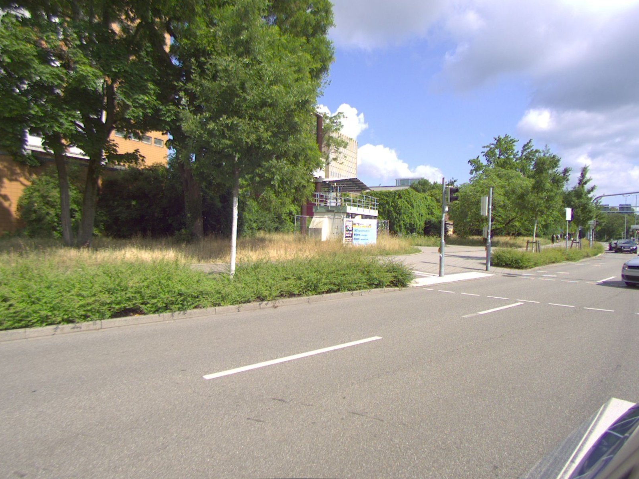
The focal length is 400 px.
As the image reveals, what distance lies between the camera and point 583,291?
11261mm

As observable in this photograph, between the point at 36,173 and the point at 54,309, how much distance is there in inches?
804

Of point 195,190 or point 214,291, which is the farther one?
point 195,190

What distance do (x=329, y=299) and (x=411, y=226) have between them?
38.1m

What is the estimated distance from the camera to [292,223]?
5228 centimetres

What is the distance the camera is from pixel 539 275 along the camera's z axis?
1581cm

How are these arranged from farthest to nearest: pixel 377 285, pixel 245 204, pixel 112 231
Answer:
pixel 245 204
pixel 112 231
pixel 377 285

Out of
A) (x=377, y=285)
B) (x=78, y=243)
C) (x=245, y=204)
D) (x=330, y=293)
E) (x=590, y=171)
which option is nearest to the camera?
(x=330, y=293)

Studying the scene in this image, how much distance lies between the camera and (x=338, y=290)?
396 inches

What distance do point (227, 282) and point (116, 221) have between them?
1955cm

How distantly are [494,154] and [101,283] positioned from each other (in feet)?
200

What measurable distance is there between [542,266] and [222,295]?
56.1 ft

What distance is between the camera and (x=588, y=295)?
1055 cm

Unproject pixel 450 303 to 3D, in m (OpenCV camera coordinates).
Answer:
(2.92, 1.37, 9.04)

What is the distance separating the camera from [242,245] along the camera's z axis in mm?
20558

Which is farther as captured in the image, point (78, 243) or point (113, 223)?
point (113, 223)

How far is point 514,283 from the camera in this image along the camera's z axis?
13.2m

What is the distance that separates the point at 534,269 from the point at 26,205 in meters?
25.8

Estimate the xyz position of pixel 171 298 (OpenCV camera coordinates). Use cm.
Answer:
(-264, 102, 693)

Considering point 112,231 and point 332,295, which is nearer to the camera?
point 332,295

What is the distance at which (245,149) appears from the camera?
27.9 feet

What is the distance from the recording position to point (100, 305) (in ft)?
21.3

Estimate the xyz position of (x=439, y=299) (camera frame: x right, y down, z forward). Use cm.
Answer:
(281, 138, 954)
